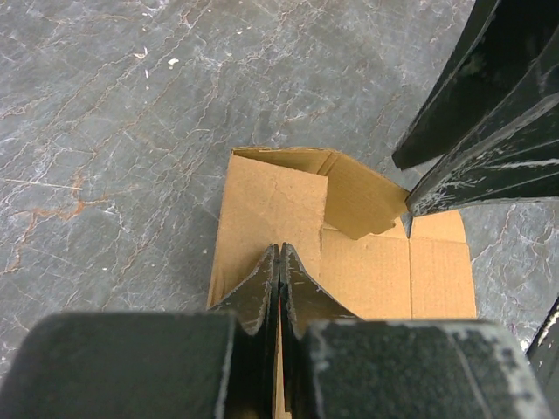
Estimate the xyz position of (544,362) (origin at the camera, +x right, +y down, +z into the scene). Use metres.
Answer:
(0.193, 0.114, 0.253)

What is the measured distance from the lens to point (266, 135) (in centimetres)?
26.7

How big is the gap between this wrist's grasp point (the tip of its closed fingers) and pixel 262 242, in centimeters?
1.0

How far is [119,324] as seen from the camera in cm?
3.3

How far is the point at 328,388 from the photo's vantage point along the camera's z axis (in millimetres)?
30

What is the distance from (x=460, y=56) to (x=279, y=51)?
0.182 metres

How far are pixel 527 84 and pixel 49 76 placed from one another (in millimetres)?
292

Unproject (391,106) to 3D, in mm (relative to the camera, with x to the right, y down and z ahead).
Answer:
(94, -92, 300)

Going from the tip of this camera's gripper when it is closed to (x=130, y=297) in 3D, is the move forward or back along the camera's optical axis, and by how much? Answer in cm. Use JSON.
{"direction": "forward", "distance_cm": 6.4}

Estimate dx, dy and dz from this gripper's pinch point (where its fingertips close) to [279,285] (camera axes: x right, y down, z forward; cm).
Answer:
(0.1, 0.3, -4.6)

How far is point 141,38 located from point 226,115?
0.312 feet

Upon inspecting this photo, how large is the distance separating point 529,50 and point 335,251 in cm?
15.7

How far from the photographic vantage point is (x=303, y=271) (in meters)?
0.112

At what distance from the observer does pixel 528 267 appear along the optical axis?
0.277 meters

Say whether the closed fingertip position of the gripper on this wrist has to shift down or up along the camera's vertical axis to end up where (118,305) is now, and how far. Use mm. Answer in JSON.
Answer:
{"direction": "down", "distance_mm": 39}

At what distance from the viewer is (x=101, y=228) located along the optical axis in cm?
22.3

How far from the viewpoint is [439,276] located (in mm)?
255

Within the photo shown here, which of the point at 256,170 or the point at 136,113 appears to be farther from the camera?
the point at 136,113

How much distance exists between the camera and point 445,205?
15.7 centimetres

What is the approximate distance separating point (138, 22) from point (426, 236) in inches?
11.35

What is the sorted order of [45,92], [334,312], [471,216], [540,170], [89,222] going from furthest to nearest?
[471,216]
[45,92]
[89,222]
[540,170]
[334,312]

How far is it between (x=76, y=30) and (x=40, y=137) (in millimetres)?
95

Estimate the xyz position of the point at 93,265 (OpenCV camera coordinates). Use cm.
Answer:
(-12.1, 3.5, 21.5)

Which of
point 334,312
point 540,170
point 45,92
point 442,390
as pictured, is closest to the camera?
point 442,390

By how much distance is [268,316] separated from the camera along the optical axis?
7.6 cm

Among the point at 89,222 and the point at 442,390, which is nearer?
the point at 442,390

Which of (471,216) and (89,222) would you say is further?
(471,216)
